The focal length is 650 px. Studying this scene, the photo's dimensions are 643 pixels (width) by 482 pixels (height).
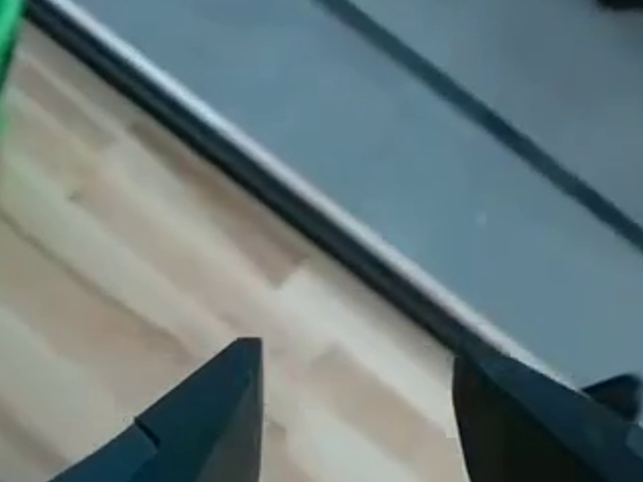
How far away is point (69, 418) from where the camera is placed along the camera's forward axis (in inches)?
16.14

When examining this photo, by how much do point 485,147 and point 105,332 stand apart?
145.7 cm

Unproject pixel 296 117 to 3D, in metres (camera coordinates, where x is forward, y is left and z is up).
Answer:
(1.620, 0.062, 0.303)

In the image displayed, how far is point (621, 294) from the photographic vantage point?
1634 mm

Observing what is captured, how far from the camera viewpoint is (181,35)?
1.64 m

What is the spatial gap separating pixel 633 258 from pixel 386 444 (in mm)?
1463

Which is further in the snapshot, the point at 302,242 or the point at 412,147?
the point at 412,147

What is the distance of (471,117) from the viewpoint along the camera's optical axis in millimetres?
1778

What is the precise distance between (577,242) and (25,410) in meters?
1.53

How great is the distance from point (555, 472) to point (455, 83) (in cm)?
183.7

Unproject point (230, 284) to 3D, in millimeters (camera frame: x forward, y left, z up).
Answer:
(479, 67, -32)

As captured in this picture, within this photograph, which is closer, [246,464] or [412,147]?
[246,464]

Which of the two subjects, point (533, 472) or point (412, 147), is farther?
point (412, 147)

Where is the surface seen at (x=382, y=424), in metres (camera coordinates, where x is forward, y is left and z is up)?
(0.459, -0.043, -0.130)

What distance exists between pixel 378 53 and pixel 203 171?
4.526 ft

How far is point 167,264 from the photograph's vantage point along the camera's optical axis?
1.552 feet

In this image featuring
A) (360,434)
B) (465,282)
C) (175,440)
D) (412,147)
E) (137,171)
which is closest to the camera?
(175,440)

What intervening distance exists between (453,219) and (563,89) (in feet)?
2.08

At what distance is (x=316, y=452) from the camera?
439 millimetres

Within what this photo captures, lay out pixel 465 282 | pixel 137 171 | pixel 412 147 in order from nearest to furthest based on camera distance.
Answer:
pixel 137 171, pixel 465 282, pixel 412 147

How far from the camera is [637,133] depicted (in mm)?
1917

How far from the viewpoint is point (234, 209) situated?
50.8 cm

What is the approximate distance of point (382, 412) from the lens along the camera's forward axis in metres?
0.46
